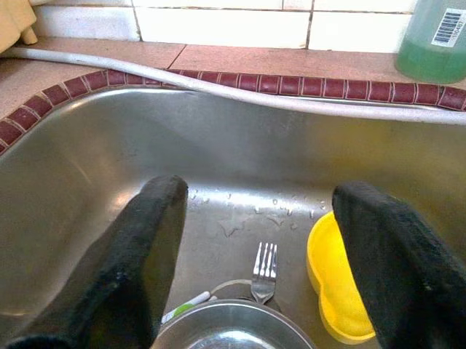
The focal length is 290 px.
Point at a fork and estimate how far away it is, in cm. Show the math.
Location: (263, 271)
Edges: (252, 270), (276, 274)
Size in pixels = √((276 − 252)² + (274 − 270)²) = 24 px
Physical size ≈ 2.5 cm
Distance from the camera = focal length × physical size ÷ size in pixels = 290 × 2.5 ÷ 24 = 30.2 cm
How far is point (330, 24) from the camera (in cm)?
29.5
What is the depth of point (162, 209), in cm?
7.2
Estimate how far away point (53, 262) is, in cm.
27.3
